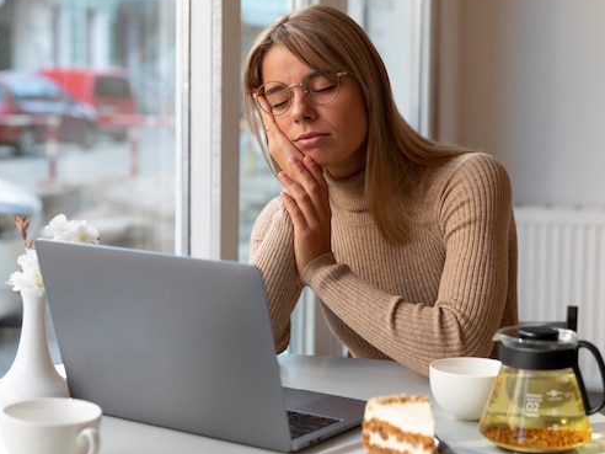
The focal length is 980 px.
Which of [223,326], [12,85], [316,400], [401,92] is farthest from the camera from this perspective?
[401,92]

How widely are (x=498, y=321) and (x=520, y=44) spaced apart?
230cm

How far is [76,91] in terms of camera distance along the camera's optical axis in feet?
5.38

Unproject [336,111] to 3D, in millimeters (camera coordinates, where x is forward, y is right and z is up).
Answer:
(1558, 54, 183)

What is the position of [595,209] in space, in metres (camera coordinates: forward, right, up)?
(3.36, 1.00, 0.06)

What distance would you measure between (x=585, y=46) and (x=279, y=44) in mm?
2153

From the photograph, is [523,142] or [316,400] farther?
[523,142]

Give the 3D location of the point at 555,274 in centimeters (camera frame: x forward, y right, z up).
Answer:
(339, 87, -17)

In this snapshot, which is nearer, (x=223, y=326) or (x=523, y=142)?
(x=223, y=326)

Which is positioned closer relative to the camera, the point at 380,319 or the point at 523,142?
the point at 380,319

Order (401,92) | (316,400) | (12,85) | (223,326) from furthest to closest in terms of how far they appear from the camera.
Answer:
(401,92), (12,85), (316,400), (223,326)

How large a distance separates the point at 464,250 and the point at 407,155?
0.25 m

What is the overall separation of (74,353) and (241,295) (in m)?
0.28

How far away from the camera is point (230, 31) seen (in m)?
1.85

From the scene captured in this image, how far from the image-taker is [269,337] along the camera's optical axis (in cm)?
96

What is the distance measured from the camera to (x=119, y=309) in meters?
1.05

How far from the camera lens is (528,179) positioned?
11.6 ft

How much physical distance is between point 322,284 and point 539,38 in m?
2.31

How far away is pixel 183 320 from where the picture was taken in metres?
1.01

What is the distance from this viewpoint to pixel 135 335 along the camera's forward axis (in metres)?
1.06

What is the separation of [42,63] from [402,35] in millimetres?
1975

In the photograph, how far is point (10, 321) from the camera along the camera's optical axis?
1567mm

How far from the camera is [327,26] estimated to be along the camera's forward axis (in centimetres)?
156
